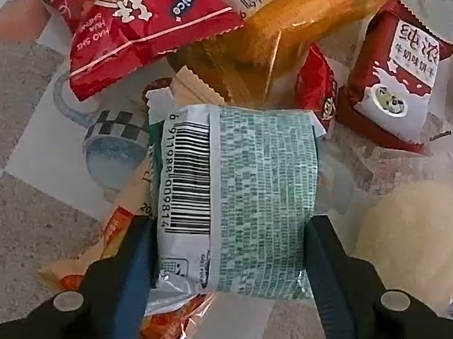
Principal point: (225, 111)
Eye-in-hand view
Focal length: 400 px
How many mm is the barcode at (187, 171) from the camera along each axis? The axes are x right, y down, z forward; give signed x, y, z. (-11, 14, 115)
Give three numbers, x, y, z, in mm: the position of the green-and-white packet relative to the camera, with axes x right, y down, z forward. (2, 20, 116)
